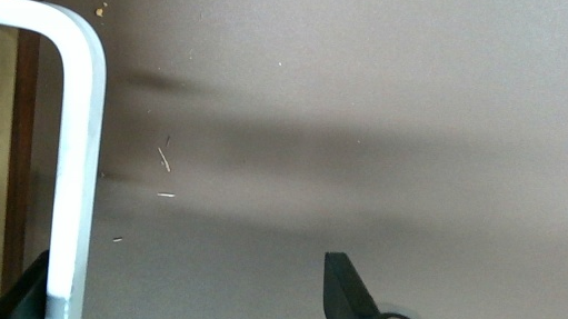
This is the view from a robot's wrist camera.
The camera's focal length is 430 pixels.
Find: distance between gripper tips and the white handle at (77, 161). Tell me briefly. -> 7.2 cm in a straight line.
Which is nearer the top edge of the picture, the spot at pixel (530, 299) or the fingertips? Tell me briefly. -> The fingertips are closer to the top edge than the spot at pixel (530, 299).
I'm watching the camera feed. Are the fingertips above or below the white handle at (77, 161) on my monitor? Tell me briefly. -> The fingertips appear below the white handle at (77, 161) in the frame.
